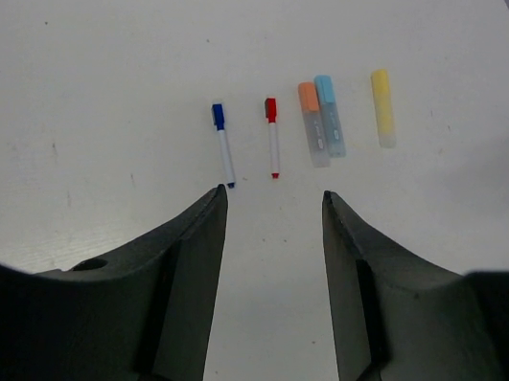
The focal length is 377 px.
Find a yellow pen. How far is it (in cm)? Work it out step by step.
Position in the image: (382, 107)
Endpoints: (378, 69), (388, 147)
Size in the image = sqrt((388 - 378)**2 + (147 - 69)**2) = 79 px
Real size ~ 12.0 cm
Distance from the camera = focal length * real size / size in the image = 377 * 12.0 / 79 = 57.3 cm
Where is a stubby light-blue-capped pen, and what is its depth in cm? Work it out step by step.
Position in the image: (330, 115)
Endpoints: (322, 75), (338, 157)
Size in the image = sqrt((338 - 322)**2 + (157 - 75)**2) = 84 px
Real size ~ 11.9 cm
Distance from the camera = focal length * real size / size in the image = 377 * 11.9 / 84 = 53.4 cm
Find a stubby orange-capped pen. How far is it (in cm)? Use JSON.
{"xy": [313, 124], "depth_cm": 49.8}
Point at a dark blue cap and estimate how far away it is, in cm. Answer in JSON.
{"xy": [219, 116], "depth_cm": 46.0}
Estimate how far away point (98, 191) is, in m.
0.401
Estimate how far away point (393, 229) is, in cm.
49.5
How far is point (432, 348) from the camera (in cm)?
4.5
